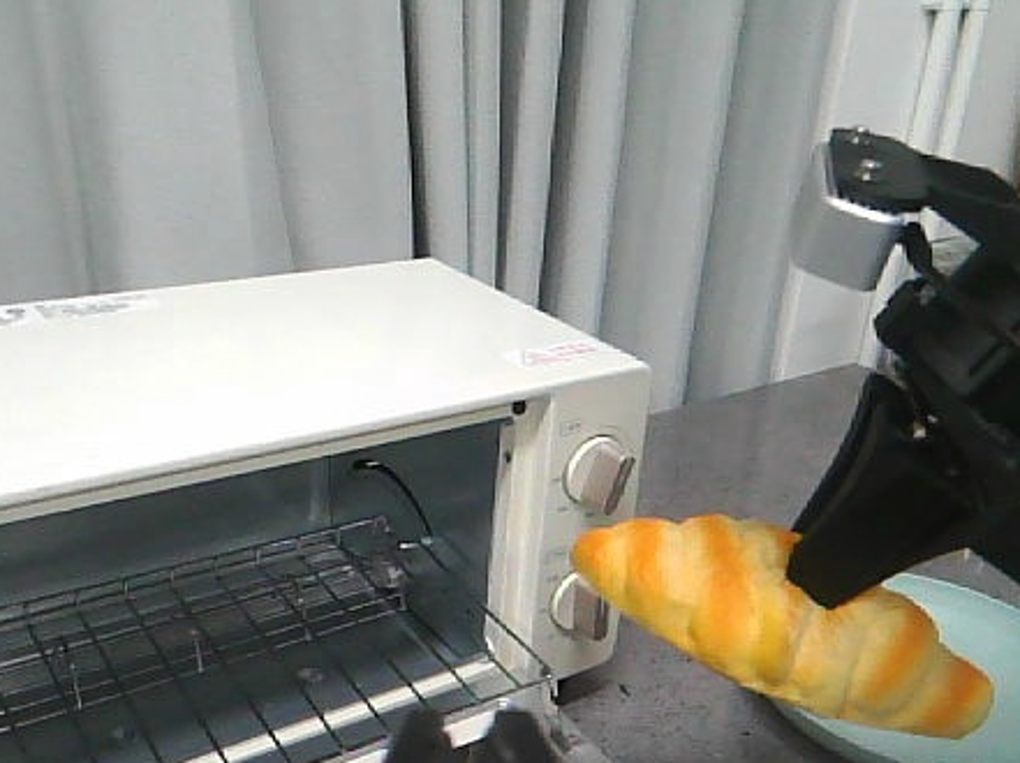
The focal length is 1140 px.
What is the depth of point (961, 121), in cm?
104.6
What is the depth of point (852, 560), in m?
0.375
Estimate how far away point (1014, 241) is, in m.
0.330
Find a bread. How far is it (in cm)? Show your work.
Location: (704, 583)
Edges: (620, 522), (972, 728)
Size in pixels = sqrt((972 - 620)^2 + (728 - 522)^2) = 408 px
Actual size ≈ 13.8 cm
Distance = focal length * actual size / size in pixels = 1140 * 13.8 / 408 = 38.6 cm
